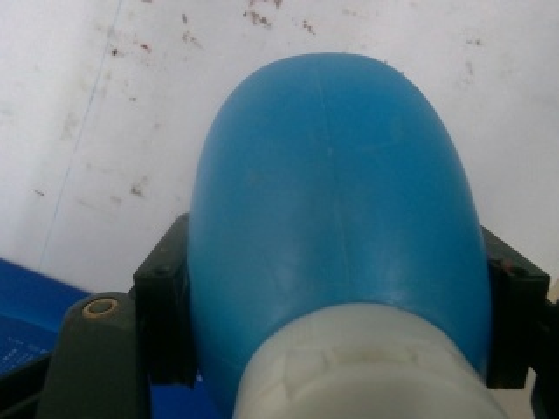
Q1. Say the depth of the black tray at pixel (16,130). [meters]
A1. no black tray visible

Q2. Say the depth of the spot at (252,243). [meters]
A2. 0.071

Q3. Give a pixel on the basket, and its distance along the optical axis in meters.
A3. basket not visible

Q4. Give me the depth of the bottle at pixel (334,184). [meters]
A4. 0.072

